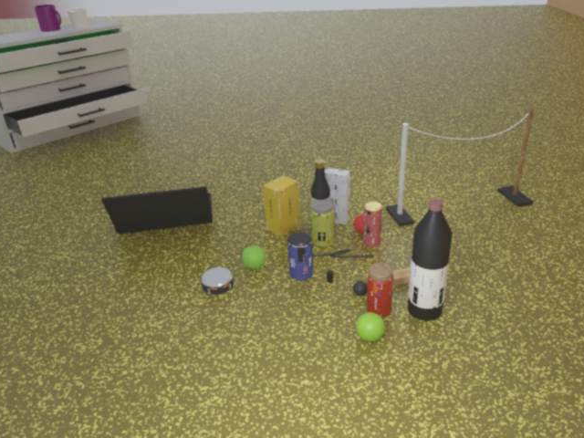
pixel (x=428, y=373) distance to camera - 1.12 meters
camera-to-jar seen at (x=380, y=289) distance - 1.23 meters
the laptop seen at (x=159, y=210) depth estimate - 1.63 meters
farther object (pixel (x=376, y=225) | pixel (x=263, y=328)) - pixel (x=376, y=225)
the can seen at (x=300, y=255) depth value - 1.39 meters
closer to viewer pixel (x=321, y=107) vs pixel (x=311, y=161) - pixel (x=311, y=161)
